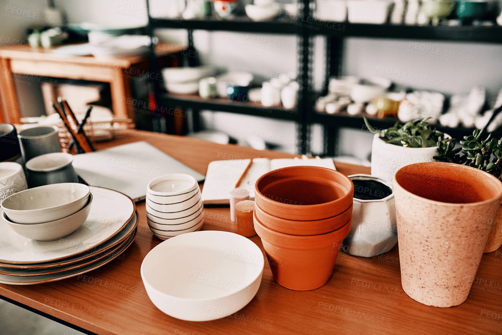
### is the camera less than 59 centimetres away from the white ceramic bowl at pixel (202, 275)
No.

### Which one is more in the foreground, the white textured planter at pixel (396, 157) or the stacked terracotta pot at pixel (303, 222)?
The stacked terracotta pot.

### The open notebook at pixel (236, 168) farther than the terracotta pot at pixel (304, 193) by?
About 31.1 centimetres.

### what depth is the stacked white bowl at pixel (173, 205) at
About 82.8 centimetres.

### Based on this photo, what's the distance between the stacked terracotta pot at pixel (303, 222) and the white ceramic bowl at pixel (202, 275)?
About 17.4 centimetres.

### Give me the depth of the surface at (11, 182).
About 87.5 centimetres.

### Along the viewing direction, how far away is the surface at (416, 228)?
About 67.4 centimetres.

